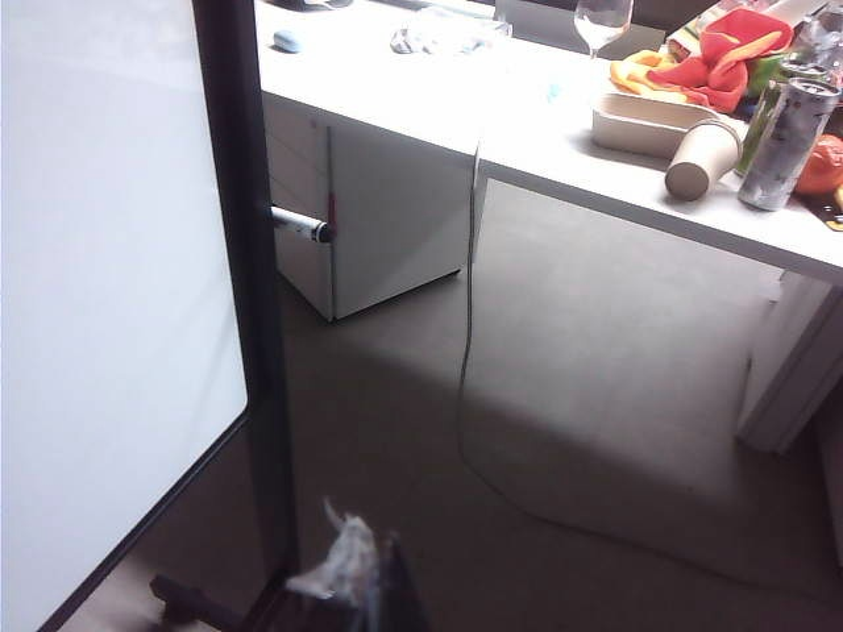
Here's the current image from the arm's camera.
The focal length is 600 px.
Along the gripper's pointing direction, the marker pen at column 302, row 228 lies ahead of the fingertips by thirty-seven centimetres.
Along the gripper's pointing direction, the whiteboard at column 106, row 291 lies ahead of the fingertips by twenty-five centimetres.
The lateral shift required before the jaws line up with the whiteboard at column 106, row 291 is eighteen centimetres left.
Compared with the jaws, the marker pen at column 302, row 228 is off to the left.
